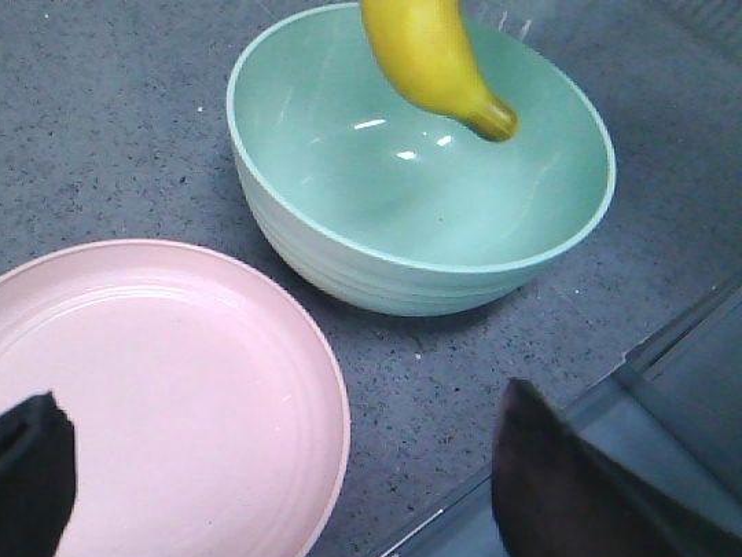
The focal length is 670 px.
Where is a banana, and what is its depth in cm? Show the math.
Position in the image: (419, 41)
Opposite edges: (396, 89), (471, 50)
Size in the image = √((471 − 396)² + (89 − 50)²) = 85 px
Physical size ≈ 3.3 cm
Distance = focal length × physical size ÷ size in the image = 670 × 3.3 ÷ 85 = 26.0 cm
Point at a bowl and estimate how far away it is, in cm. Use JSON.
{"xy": [410, 216], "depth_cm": 41.4}
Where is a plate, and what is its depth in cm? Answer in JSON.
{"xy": [197, 381], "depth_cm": 33.7}
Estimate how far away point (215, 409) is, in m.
0.330
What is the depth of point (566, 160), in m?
0.365
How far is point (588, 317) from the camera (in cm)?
39.9
